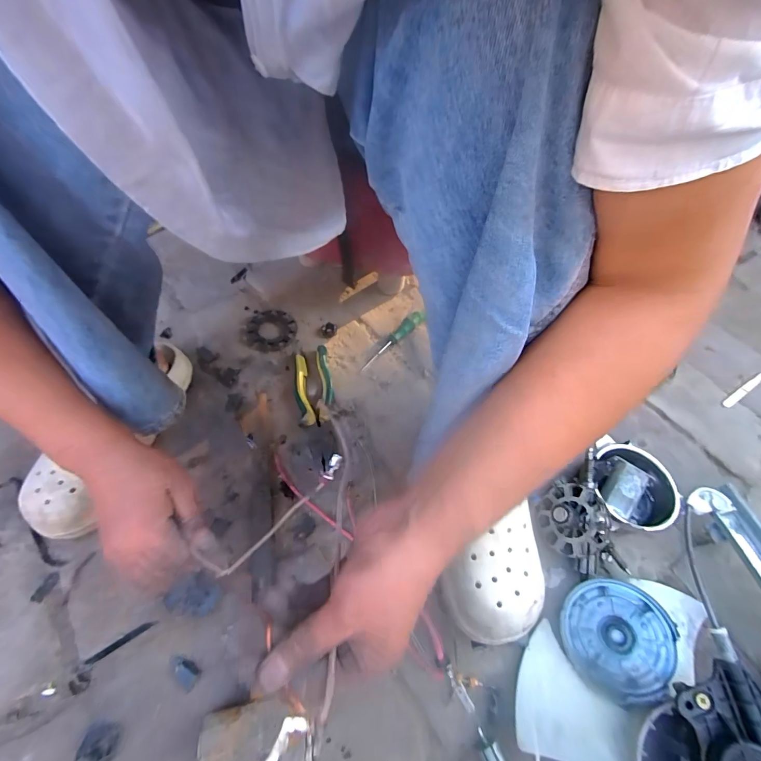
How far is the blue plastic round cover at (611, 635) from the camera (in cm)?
37.9
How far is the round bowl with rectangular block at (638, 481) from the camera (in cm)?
46.5
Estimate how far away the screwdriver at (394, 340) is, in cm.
60.6
